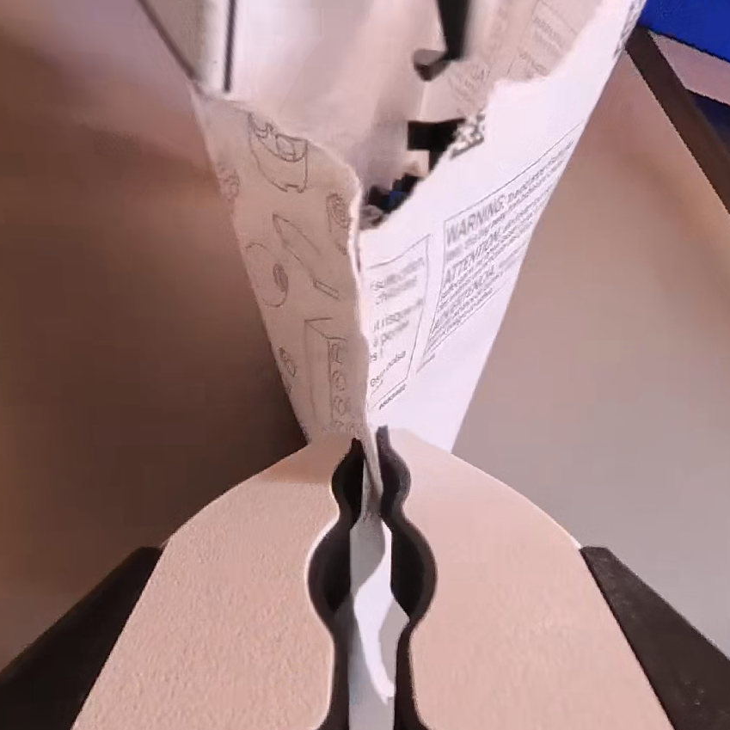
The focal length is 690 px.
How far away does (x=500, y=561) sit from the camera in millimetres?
90

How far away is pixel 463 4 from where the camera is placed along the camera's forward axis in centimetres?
14.4

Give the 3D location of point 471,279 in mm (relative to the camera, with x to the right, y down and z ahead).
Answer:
(23, -16, 150)

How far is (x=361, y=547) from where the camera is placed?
0.458ft

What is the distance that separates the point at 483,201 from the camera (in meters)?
0.139

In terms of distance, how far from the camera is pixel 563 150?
14.8cm

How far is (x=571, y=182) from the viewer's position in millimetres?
387

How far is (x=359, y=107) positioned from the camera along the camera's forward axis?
162mm

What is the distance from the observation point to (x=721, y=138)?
524 mm

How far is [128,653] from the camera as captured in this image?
75 millimetres
